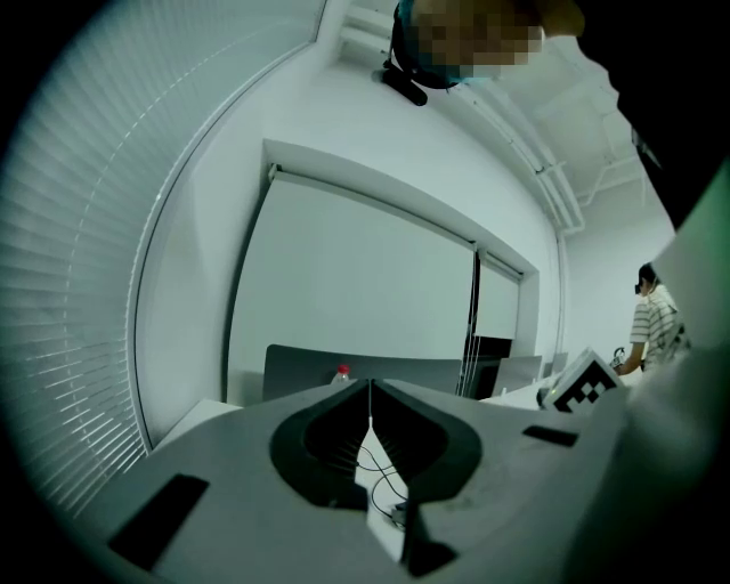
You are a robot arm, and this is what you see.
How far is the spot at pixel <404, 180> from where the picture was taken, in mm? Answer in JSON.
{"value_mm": 697}
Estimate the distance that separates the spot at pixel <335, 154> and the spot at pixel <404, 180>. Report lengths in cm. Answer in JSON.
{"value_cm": 32.2}
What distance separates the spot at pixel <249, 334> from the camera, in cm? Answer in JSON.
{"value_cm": 60.4}
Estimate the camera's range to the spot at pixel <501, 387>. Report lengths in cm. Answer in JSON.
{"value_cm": 81.4}
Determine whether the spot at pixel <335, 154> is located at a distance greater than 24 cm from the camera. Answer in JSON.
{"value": true}
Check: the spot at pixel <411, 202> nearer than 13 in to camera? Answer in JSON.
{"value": false}
